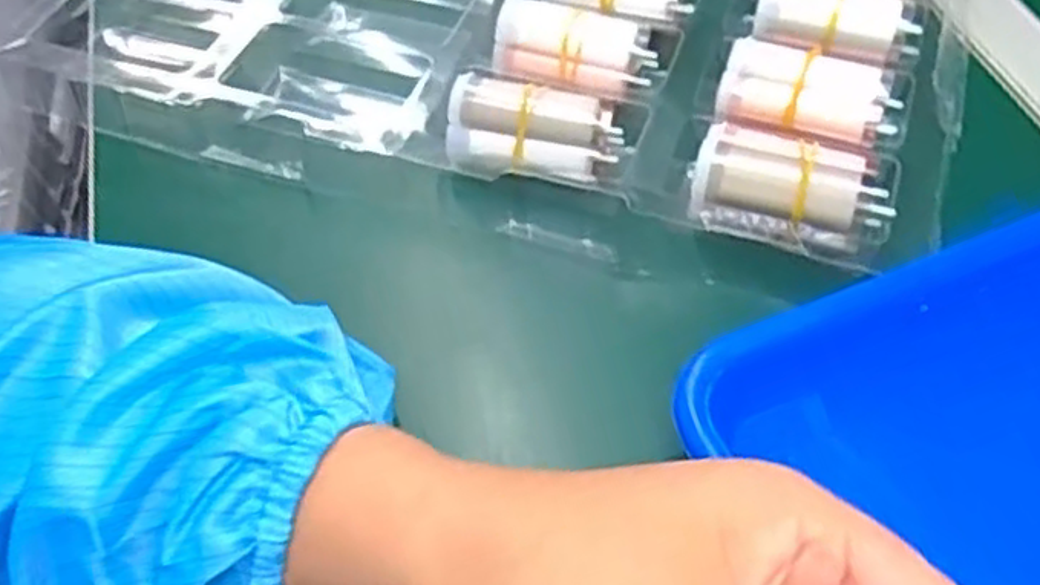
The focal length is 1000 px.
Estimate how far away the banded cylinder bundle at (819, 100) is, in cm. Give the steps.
Edge pixels: (716, 89), (900, 127)
Real size ≈ 7.6 cm
Size in pixels = sqrt((900 - 716)^2 + (127 - 89)^2) = 188 px
Distance from the camera = focal length * real size / size in pixels = 1000 * 7.6 / 188 = 40.4 cm
